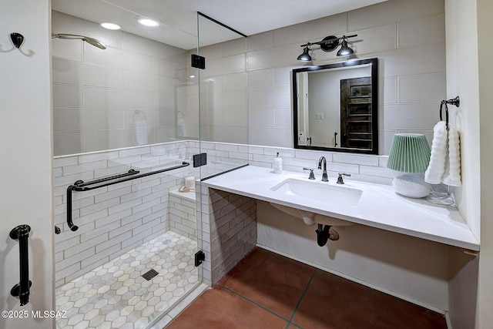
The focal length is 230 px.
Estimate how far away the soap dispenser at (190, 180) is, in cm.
255.9
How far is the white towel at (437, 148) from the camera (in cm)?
122.2
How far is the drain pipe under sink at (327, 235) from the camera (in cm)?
173.8
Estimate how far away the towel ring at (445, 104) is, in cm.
119.8
